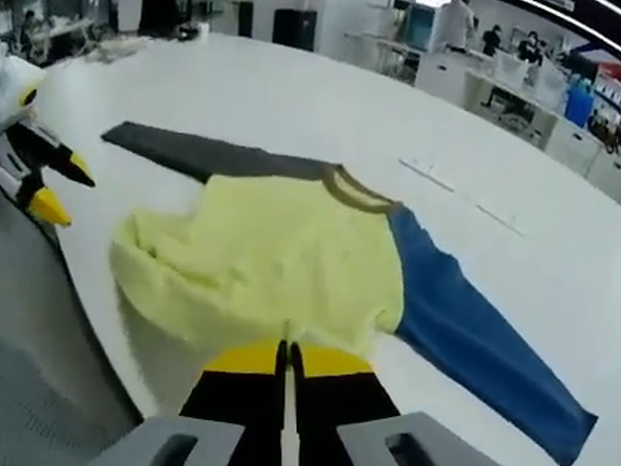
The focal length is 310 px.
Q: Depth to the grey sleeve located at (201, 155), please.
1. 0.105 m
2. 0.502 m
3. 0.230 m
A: 2. 0.502 m
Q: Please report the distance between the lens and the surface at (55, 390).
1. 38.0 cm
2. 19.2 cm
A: 2. 19.2 cm
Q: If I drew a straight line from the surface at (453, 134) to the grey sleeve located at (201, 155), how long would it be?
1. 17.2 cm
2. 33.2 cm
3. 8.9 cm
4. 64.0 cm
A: 4. 64.0 cm
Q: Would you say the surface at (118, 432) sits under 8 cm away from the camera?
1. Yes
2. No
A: 2. No
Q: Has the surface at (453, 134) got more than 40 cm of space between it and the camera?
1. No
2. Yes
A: 2. Yes
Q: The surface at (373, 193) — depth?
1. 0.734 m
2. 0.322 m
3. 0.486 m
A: 3. 0.486 m
